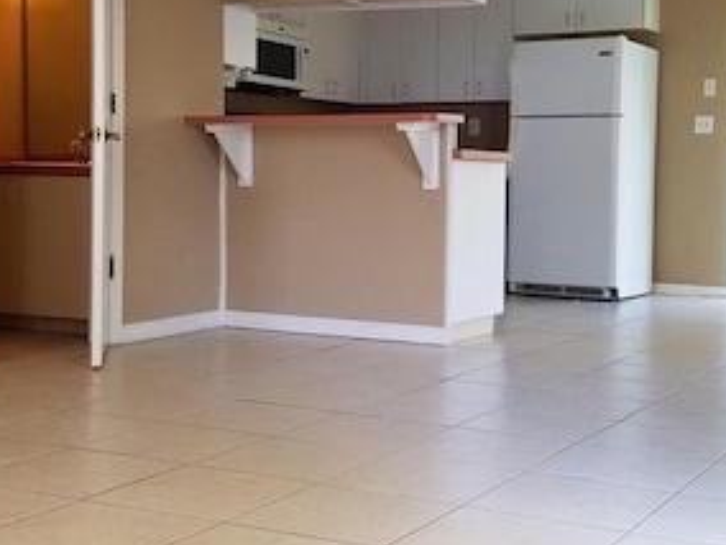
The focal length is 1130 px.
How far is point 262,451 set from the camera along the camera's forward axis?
3.15 m

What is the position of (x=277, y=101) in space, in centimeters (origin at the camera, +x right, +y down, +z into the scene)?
(-56, -112, 736)

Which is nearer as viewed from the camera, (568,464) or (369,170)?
(568,464)

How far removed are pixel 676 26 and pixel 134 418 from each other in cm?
547

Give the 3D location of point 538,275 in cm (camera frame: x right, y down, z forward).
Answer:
(119, 2, 762)

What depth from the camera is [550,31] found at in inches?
304

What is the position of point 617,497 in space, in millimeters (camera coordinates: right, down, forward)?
(609, 537, 2703)

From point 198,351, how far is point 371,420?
160cm

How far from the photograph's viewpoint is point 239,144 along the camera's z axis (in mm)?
5642

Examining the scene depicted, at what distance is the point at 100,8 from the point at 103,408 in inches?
62.8

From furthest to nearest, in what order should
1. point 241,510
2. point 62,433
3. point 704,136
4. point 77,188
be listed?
1. point 704,136
2. point 77,188
3. point 62,433
4. point 241,510

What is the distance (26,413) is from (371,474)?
133 cm

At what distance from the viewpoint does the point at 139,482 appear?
9.34 feet

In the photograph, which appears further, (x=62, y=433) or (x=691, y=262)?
(x=691, y=262)

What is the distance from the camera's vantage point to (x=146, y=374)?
14.4 feet

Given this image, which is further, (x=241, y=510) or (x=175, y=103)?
(x=175, y=103)

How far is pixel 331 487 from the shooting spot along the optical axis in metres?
2.80

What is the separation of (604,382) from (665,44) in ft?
13.7

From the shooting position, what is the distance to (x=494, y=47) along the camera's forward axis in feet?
26.1

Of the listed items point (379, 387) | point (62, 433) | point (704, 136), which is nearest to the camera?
point (62, 433)

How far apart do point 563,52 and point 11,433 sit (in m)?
5.05

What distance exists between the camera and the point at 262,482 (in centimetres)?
284

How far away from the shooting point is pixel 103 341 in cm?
477
